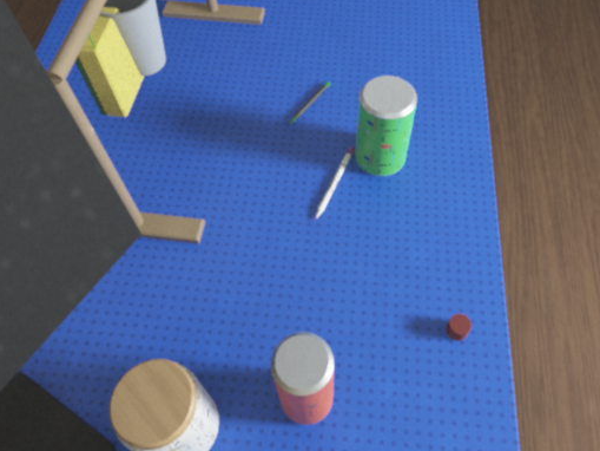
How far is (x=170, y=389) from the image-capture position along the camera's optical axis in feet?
1.60

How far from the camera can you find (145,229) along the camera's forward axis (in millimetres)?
684

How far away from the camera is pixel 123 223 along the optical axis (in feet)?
1.68

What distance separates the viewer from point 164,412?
479 millimetres

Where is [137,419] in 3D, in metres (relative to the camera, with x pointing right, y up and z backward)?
(-0.134, -0.160, -0.477)

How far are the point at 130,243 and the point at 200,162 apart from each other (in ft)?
0.76

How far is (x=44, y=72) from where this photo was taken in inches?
14.00

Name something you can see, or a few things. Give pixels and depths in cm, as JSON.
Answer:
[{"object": "can", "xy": [384, 124], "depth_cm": 62.7}, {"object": "pen", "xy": [334, 182], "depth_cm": 71.1}, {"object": "sponge", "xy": [109, 67], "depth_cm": 56.3}]

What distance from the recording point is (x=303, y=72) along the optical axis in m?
0.82

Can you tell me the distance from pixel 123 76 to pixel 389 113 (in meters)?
0.29

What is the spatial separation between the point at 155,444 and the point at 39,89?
0.29 m

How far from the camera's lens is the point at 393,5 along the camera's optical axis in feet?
2.90

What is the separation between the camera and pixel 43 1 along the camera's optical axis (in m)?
2.14

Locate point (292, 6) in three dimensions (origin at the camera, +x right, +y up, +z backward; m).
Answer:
(-0.012, 0.356, -0.890)

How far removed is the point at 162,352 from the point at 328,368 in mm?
231
